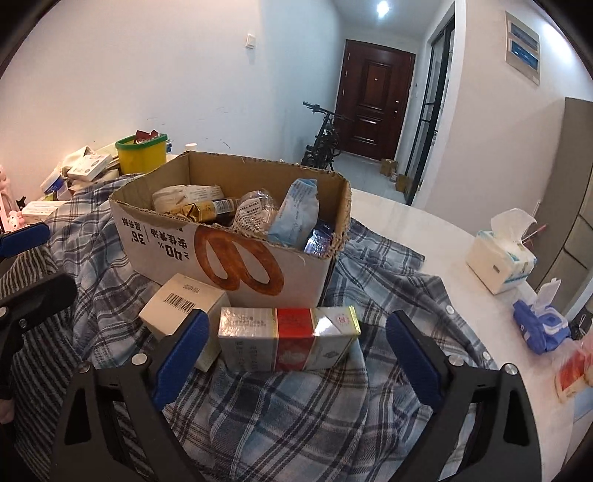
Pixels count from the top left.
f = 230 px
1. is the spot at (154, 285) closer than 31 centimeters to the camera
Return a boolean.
True
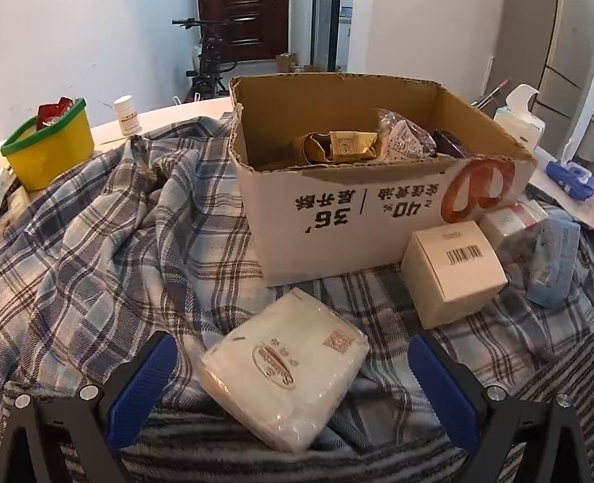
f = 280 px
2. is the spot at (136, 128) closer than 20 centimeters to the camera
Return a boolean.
False
